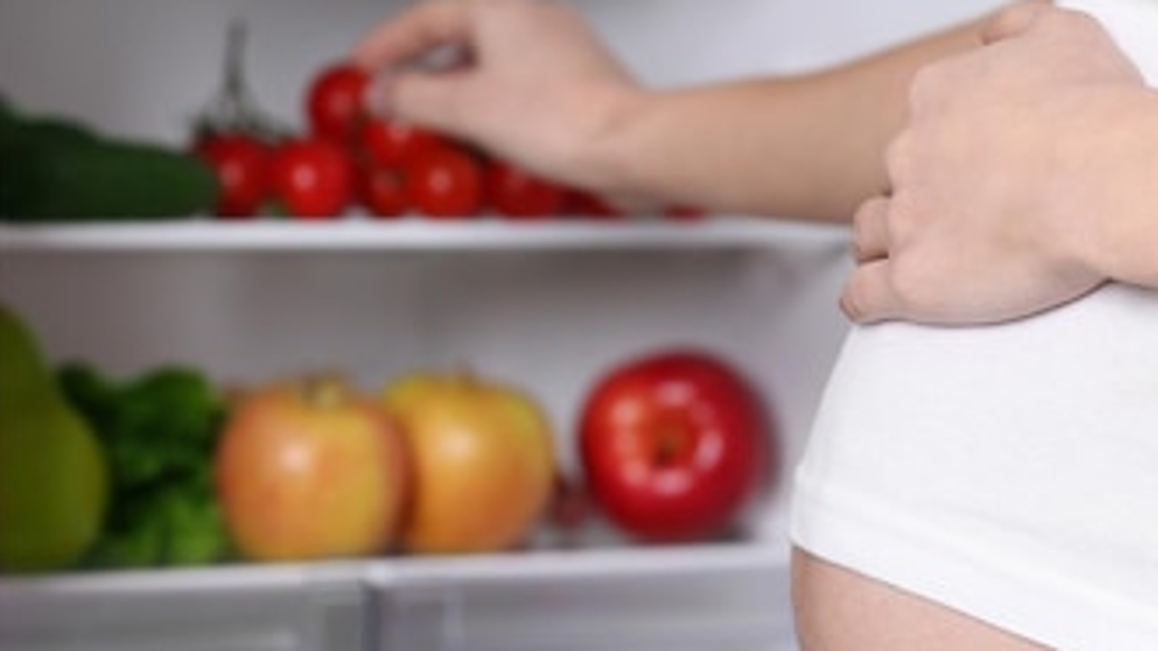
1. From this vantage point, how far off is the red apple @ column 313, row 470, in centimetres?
Around 177.3 centimetres.
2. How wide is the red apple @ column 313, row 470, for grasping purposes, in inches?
2.8 inches wide.
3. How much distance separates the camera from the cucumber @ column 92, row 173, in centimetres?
Looks like 172.3 centimetres.
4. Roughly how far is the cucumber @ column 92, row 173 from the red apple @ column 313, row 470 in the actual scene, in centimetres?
Around 14.0 centimetres, point to point.
